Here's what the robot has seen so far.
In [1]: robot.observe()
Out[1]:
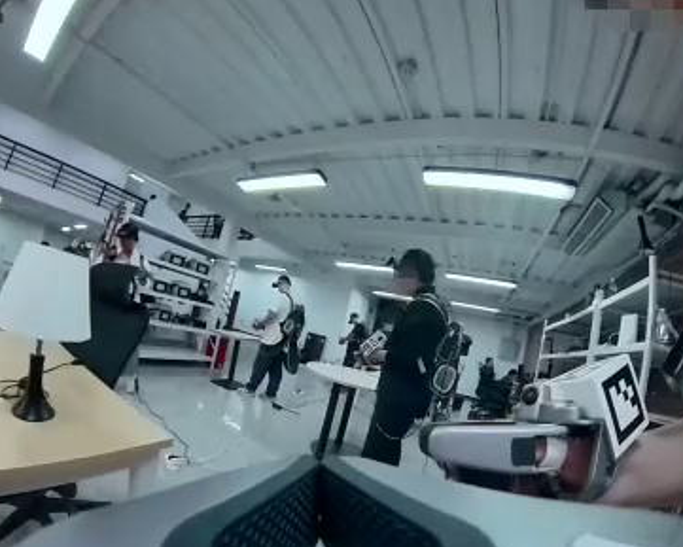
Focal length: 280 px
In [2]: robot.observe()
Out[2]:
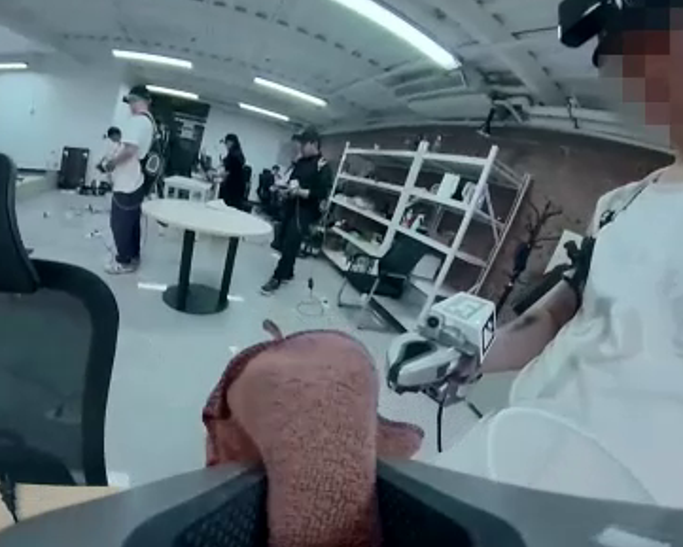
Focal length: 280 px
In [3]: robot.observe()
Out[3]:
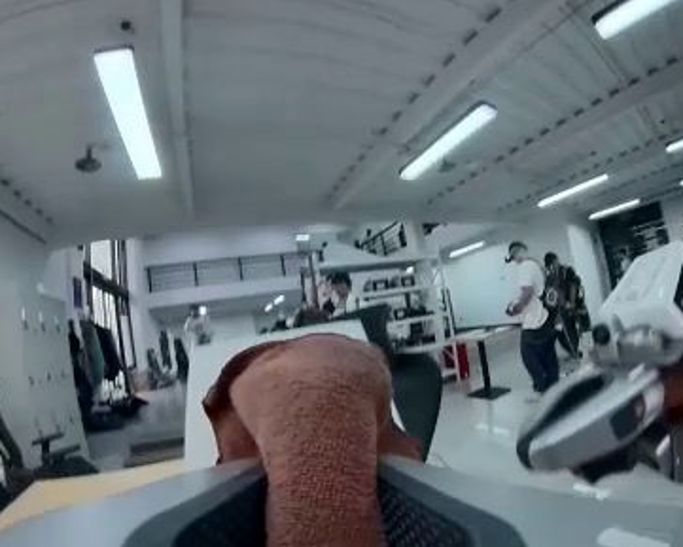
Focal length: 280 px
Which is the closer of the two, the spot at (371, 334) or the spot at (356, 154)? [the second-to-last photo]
the spot at (371, 334)

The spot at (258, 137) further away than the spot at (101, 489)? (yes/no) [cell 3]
yes

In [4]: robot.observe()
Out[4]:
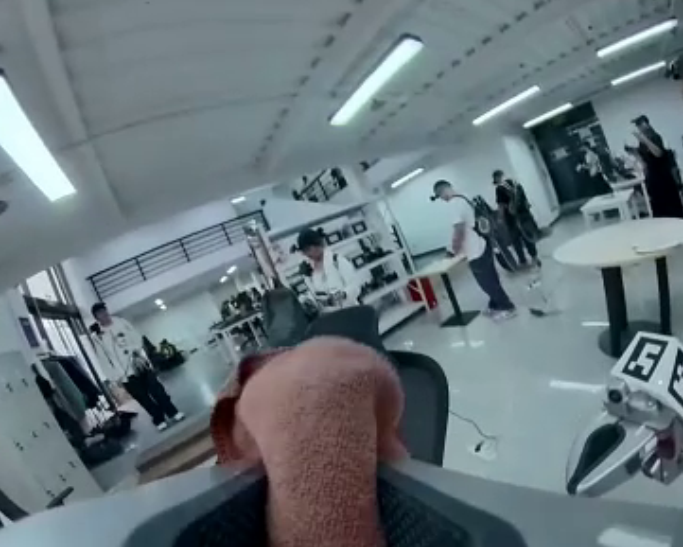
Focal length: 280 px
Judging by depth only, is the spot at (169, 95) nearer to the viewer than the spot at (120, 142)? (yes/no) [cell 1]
yes

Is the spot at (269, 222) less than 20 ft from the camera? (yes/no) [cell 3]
yes

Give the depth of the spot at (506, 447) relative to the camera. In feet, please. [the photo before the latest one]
5.8 ft

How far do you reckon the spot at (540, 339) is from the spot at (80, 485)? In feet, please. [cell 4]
13.8 ft

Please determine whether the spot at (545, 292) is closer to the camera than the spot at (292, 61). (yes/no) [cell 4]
no

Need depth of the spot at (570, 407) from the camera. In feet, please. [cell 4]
4.6 ft

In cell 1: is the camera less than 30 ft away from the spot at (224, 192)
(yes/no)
yes

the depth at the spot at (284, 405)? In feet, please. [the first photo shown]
10.6 ft

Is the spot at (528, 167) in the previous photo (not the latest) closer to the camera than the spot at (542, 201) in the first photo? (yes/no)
no

